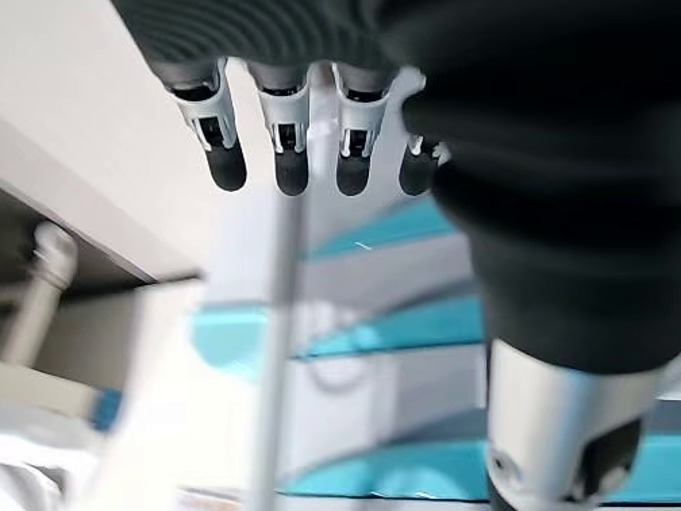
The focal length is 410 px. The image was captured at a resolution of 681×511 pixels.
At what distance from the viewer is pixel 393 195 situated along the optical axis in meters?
0.432

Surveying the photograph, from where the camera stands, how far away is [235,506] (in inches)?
34.90

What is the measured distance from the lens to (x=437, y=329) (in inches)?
12.78

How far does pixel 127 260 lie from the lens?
43.45 inches

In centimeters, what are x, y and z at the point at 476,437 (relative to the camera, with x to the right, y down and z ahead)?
(8.8, 11.9, 26.8)

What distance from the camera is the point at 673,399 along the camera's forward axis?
0.245 meters

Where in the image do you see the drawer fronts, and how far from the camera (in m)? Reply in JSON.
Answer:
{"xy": [399, 326], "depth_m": 0.341}

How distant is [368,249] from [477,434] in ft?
0.635

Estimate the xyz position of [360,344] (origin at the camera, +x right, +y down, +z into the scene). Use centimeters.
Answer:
(1.6, 7.5, 34.7)

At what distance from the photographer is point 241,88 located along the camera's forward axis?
0.751 m

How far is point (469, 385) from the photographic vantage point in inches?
11.50

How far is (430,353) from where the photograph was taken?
1.042 ft

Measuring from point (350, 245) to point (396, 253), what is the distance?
0.053 m
